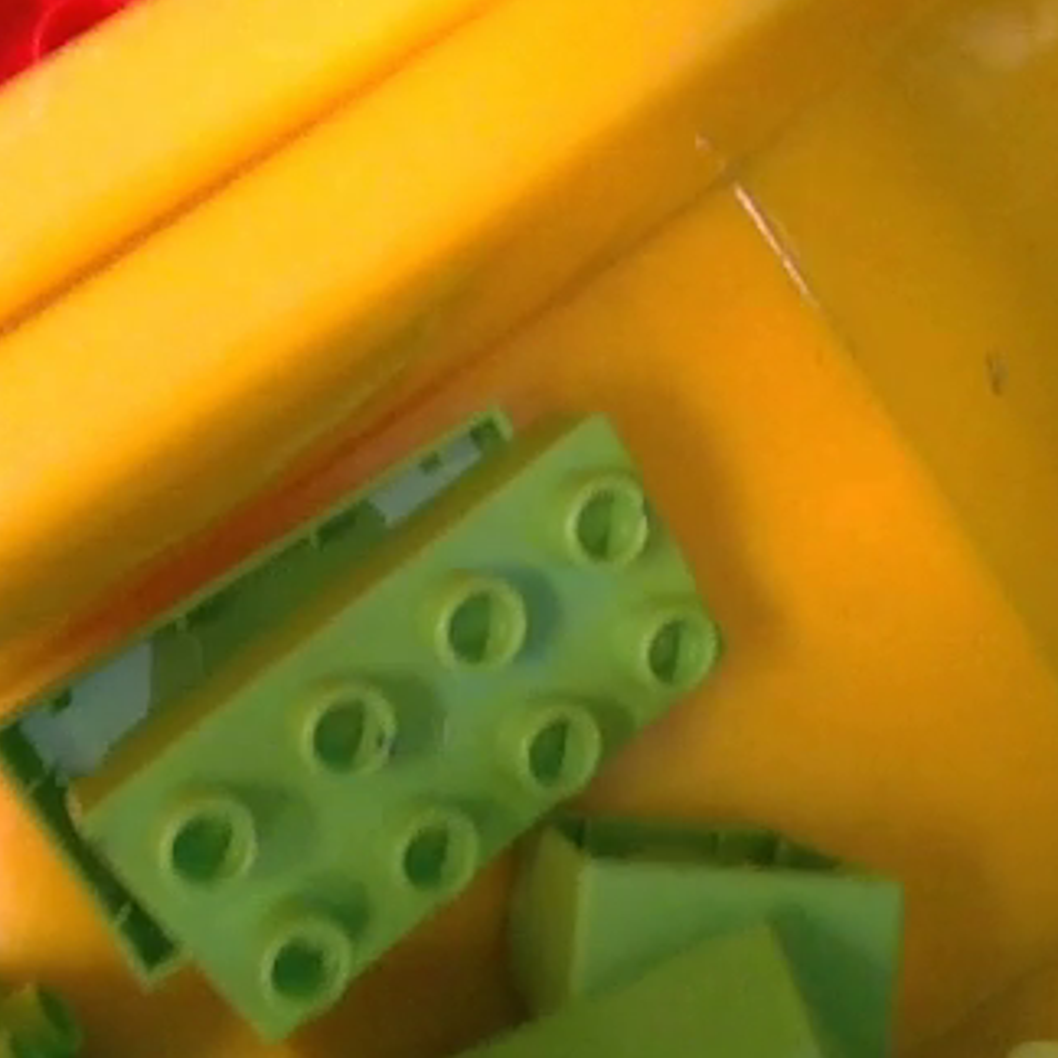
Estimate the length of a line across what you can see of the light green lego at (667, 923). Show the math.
Physical size ≈ 3.8 cm
Edges: (518, 894), (895, 969)
Size in pixels = √((895 − 518)² + (969 − 894)²) = 384 px
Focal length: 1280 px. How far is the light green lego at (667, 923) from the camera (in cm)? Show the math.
Distance from the camera = focal length × physical size ÷ size in pixels = 1280 × 3.8 ÷ 384 = 12.7 cm
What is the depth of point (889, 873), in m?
0.152
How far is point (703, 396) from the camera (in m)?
0.148
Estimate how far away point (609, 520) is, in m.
0.126
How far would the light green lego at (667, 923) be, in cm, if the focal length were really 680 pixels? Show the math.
Distance from the camera = focal length × physical size ÷ size in pixels = 680 × 3.8 ÷ 384 = 6.7 cm
